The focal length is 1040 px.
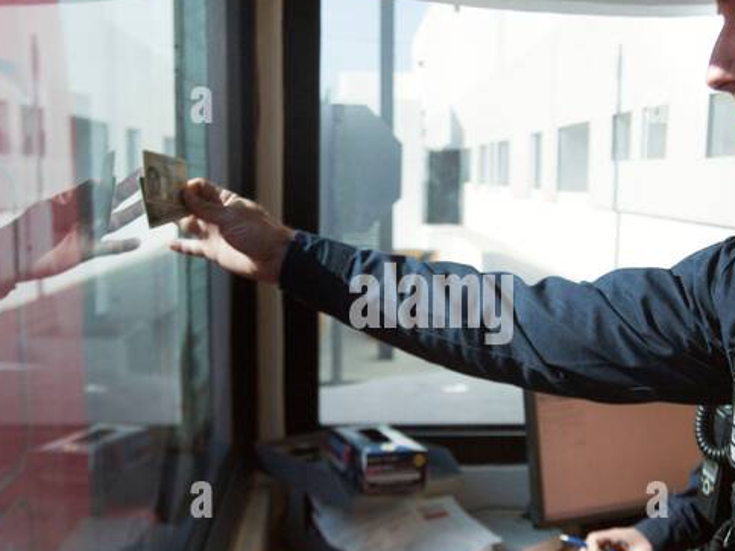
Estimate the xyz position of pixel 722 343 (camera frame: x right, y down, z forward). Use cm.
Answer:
(42, 8, 121)

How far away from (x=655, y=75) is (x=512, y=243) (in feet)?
1.74

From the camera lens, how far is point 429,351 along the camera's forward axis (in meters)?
1.31

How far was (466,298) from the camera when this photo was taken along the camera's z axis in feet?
4.27

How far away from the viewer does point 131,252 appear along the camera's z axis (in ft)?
4.79

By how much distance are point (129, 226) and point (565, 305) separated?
0.57 m

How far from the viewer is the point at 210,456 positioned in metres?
2.05

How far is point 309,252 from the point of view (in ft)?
4.08

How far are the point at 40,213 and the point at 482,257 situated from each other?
1.62 m

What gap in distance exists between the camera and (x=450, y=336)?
4.20 ft

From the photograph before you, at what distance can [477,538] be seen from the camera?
212 centimetres

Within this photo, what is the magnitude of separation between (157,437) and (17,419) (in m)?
0.59

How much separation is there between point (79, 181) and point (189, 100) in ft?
1.96

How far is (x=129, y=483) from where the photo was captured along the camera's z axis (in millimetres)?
1451

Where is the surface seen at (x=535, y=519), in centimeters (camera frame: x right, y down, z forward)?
(36, 52, 214)

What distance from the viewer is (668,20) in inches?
98.7

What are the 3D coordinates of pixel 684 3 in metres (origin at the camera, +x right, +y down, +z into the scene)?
(0.76, -0.64, 2.49)
